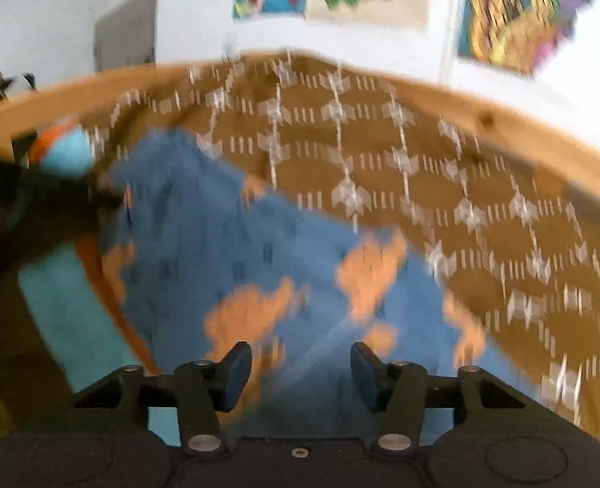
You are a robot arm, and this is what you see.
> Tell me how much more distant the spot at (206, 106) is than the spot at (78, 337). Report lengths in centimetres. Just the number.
13.7
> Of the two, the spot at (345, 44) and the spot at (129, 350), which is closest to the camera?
spot at (129, 350)
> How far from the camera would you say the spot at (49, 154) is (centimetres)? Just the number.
25.6
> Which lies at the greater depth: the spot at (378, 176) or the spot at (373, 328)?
spot at (378, 176)
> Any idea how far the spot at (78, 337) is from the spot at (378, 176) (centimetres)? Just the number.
33.1
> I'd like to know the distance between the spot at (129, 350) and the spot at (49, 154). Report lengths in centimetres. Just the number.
22.1
